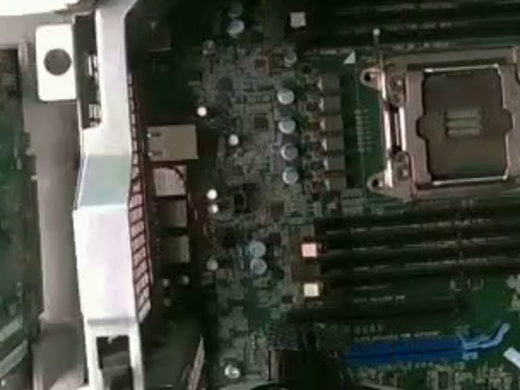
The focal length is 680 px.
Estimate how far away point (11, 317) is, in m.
0.313
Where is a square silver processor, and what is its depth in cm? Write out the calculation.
Location: (464, 132)
Edges: (455, 52), (466, 196)
Apparent size = √((466 - 455)² + (196 - 52)²) = 144 px
Actual size ≈ 7.6 cm
Distance from the camera = focal length × actual size / apparent size = 680 × 7.6 / 144 = 35.9 cm
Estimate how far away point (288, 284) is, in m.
0.356
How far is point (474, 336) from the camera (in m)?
0.348
